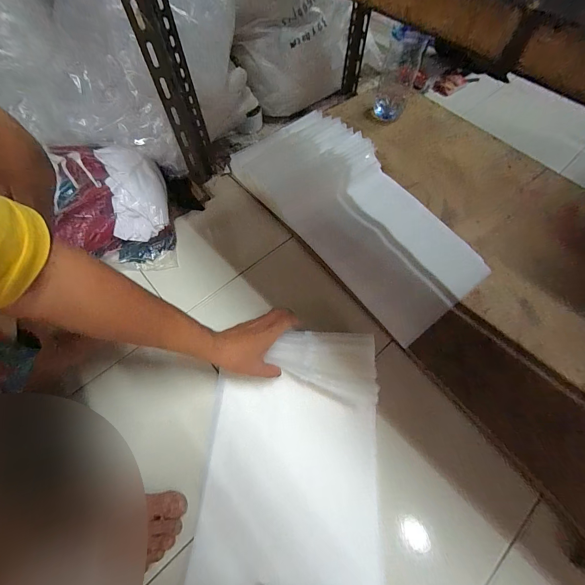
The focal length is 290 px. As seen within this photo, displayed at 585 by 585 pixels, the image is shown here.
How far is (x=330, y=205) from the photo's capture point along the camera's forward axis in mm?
627

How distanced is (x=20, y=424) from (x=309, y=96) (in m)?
0.971

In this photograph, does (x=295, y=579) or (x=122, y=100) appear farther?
(x=122, y=100)

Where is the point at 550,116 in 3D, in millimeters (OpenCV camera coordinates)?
(736, -503, 836)

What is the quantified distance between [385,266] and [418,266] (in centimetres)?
7.0

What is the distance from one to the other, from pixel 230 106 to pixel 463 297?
2.156 ft

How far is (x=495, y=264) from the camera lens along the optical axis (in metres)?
0.596

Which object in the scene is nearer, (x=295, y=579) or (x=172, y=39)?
(x=295, y=579)

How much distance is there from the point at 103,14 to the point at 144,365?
2.021 ft

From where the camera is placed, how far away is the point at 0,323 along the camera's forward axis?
1.090 ft

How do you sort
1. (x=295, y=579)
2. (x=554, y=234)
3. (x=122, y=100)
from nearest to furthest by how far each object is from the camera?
(x=295, y=579), (x=122, y=100), (x=554, y=234)

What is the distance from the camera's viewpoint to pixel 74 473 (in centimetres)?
43.1

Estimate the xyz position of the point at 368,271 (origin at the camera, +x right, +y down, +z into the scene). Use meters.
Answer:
(0.147, -0.041, 0.564)

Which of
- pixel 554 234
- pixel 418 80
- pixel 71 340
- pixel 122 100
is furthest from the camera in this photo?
pixel 418 80

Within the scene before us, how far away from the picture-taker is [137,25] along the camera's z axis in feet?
1.443

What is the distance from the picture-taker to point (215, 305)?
0.576 m

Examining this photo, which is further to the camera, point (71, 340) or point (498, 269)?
point (498, 269)

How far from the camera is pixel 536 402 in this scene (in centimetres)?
47.4

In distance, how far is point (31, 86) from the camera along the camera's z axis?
22.87 inches

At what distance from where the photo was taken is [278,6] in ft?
2.126

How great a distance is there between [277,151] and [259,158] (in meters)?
0.045

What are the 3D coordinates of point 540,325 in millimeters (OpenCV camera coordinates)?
(452, 60, 534)

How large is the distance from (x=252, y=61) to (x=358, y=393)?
0.793 meters
